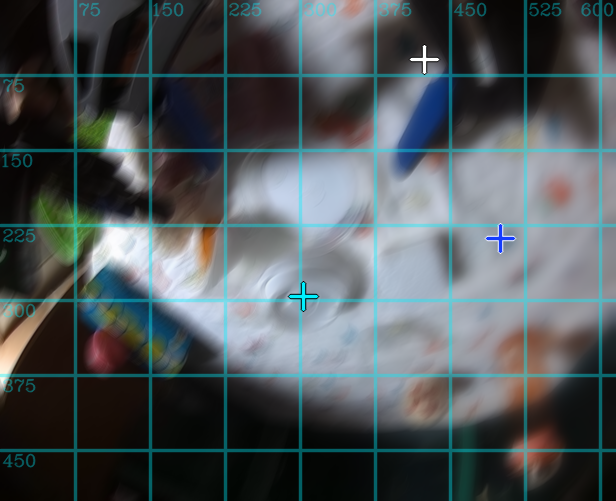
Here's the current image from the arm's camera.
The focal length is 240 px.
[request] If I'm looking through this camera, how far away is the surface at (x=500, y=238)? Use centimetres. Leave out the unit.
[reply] 16.1
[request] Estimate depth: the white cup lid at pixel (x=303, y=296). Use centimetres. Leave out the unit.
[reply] 19.9
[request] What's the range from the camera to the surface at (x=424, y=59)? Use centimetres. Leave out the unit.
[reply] 10.7
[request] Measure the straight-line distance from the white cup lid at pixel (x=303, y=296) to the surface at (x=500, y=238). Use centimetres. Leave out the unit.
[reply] 18.7
